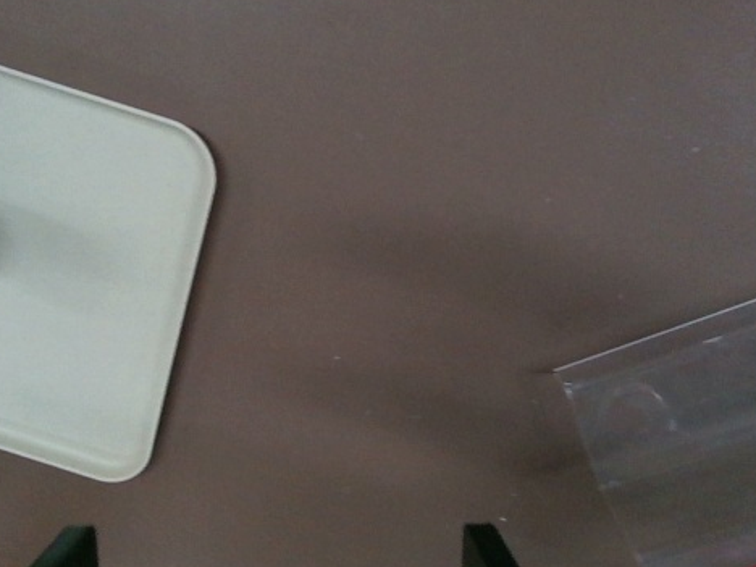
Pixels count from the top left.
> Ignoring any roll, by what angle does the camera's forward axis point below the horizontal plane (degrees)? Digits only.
74
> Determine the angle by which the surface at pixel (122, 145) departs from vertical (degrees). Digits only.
89
